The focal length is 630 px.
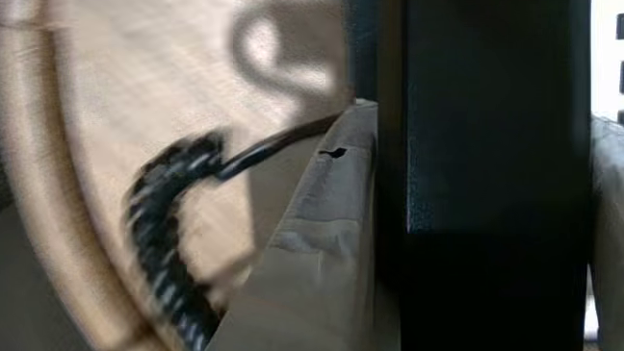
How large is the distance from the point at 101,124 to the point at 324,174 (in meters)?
0.14

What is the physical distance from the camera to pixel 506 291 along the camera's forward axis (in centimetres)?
11.0

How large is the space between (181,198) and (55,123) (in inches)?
1.94

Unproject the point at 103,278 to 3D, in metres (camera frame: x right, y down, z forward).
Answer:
(-0.074, 0.037, 0.244)

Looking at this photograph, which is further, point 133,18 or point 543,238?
point 133,18

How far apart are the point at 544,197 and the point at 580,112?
1.7 centimetres

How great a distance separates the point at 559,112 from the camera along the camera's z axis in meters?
0.11

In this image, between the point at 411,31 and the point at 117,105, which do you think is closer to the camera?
the point at 411,31

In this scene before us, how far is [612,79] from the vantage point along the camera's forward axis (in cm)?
17.5

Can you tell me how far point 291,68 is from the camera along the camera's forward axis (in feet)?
0.74

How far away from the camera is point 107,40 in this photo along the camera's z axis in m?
0.23

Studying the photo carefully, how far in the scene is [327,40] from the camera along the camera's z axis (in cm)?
22.1

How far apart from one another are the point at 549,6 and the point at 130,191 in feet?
0.57

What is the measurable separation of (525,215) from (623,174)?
0.02m

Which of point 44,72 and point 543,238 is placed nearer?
point 543,238

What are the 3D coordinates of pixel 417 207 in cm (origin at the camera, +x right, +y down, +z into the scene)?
(1.9, 0.6, 11.1)

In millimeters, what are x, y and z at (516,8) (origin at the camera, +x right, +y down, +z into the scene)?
(37, -30, 108)

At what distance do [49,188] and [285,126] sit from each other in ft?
0.28

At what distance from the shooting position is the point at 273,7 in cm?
22.1

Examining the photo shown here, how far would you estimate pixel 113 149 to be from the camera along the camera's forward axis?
239 millimetres

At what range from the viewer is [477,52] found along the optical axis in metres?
0.11
